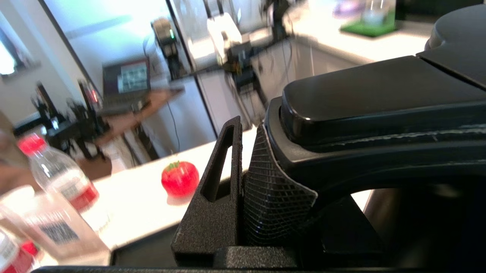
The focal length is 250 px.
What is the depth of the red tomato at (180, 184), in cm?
51.3
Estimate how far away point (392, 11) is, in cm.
98.1
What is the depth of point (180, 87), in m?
1.374
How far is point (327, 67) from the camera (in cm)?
118.9
